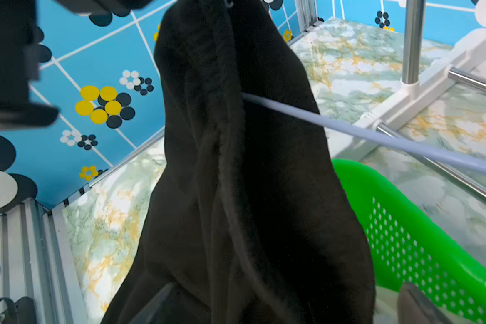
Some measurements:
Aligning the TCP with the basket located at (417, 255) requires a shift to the right.
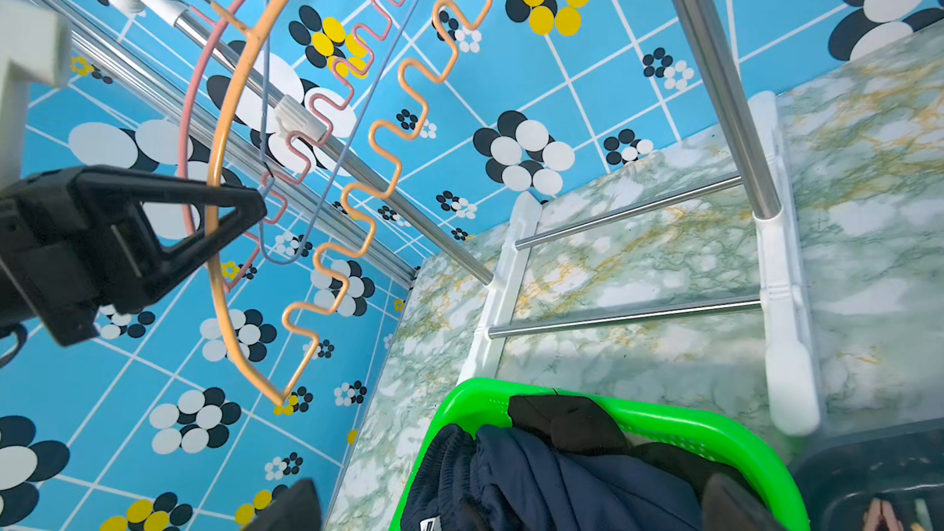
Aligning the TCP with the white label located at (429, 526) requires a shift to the left.
